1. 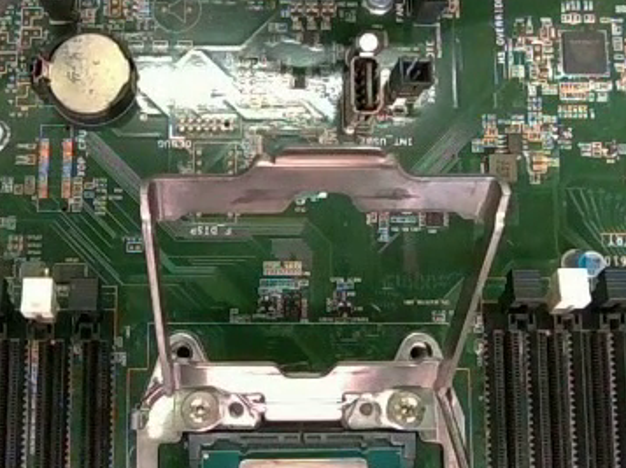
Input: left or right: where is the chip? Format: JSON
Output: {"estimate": "right"}
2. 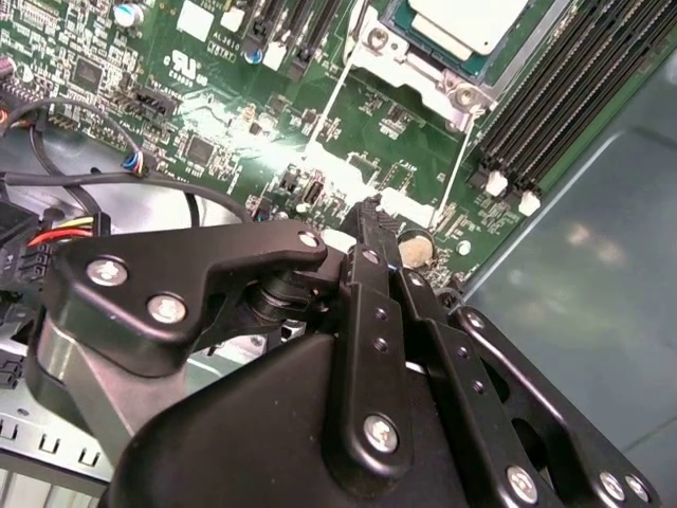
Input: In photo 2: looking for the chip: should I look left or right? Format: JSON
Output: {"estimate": "left"}
